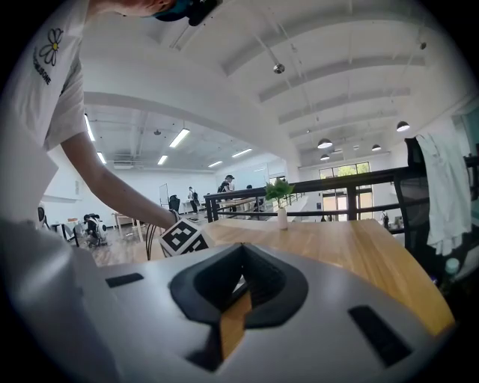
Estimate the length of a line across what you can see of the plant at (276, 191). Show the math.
Physical size: about 11.2 cm
Edge pixels: (272, 199), (283, 181)
Apparent size = sqrt((283 - 272)^2 + (199 - 181)^2) = 21 px
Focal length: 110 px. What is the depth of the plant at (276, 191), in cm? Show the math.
Distance from the camera = focal length * physical size / apparent size = 110 * 11.2 / 21 = 58.7 cm
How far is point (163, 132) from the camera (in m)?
3.295
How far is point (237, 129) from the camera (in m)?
2.026
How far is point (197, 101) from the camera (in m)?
1.348
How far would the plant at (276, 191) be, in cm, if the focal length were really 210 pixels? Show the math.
Distance from the camera = focal length * physical size / apparent size = 210 * 11.2 / 21 = 112.0 cm
